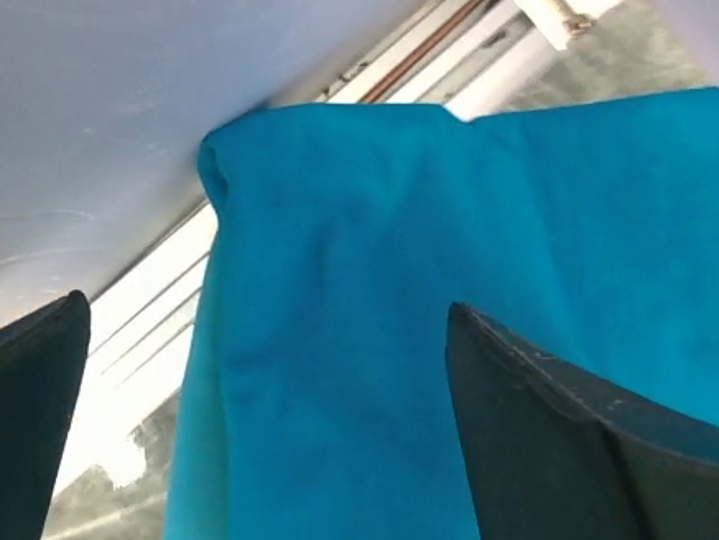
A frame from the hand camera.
### Report the depth value at the surface at (492, 76). Report lengths in metres. Just the number.
0.296

### Camera-to-surface at (114, 351) range, in metres? Just the number.
0.279

### How far into the scene is the surface at (630, 53), counting from the camera, in metres? Just the number.
0.293

### Please report the distance between the lens and the surface at (677, 63). Report lengths in metres. Just the number.
0.297

